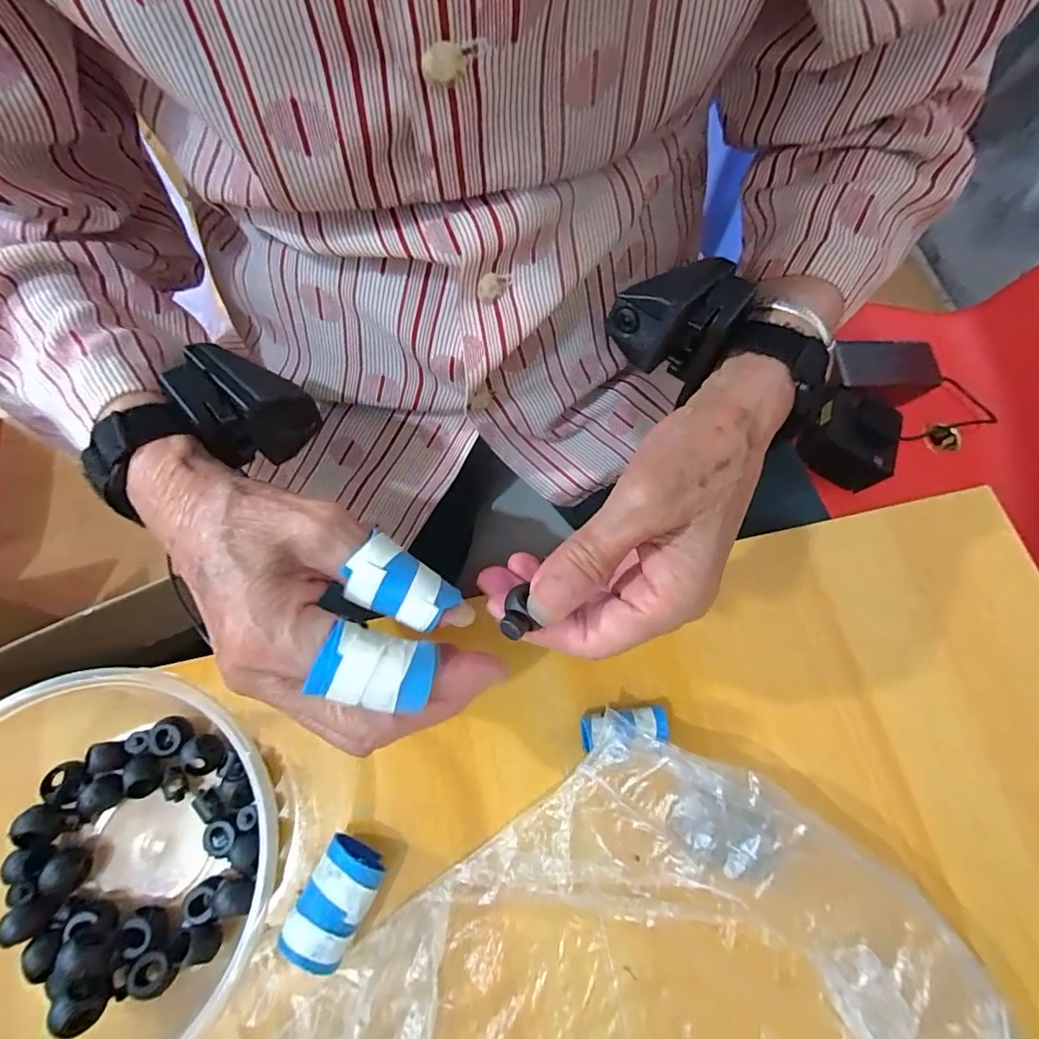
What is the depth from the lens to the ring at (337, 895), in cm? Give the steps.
Edge pixels: (366, 843), (298, 967)
Physical size parallel to the image plane ≈ 6.0 cm
Apparent size = √((366 − 298)² + (967 − 843)²) = 141 px
Focal length ≈ 510 px
Depth = focal length × physical size / apparent size = 510 × 6.0 / 141 = 21.7 cm
